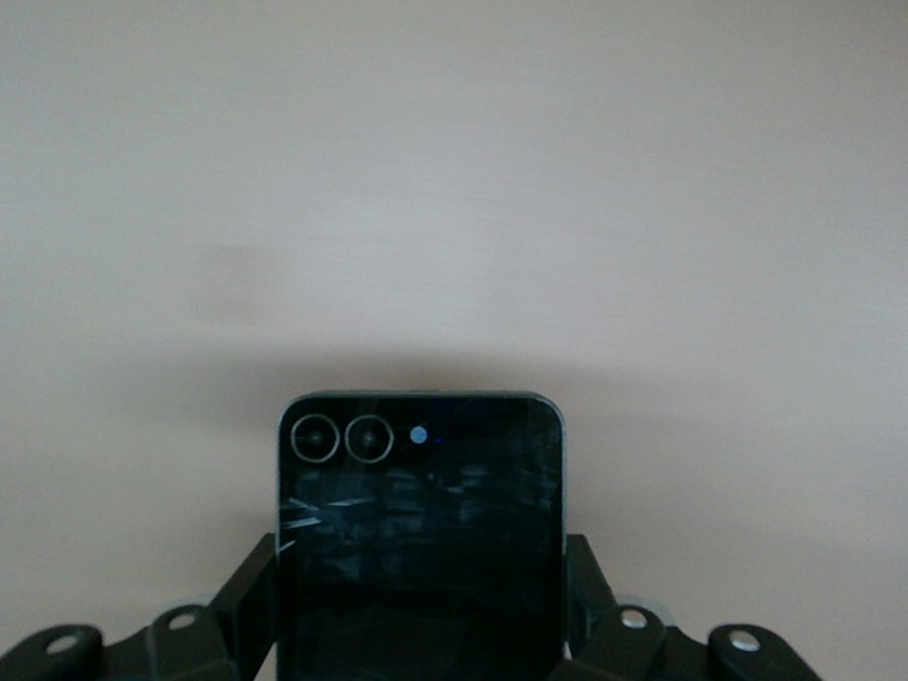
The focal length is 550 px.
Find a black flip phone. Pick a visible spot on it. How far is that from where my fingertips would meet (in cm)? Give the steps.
Where the fingertips would meet: pixel (423, 554), depth ≈ 16.4 cm
Black flip phone: pixel (420, 500), depth ≈ 13.8 cm
Forward = object depth - fingertip depth = 13.8 - 16.4 = -2.6 cm
Right of the fingertips ≈ 0.1 cm
Down from the fingertips ≈ -2.4 cm
Straight-line distance = √(forward² + right² + down²) = √((-2.6)² + 0.1² + (-2.4)²) = 3.5 cm
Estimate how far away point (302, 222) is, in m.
0.20
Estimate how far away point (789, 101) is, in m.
0.21
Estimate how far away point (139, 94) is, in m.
0.20
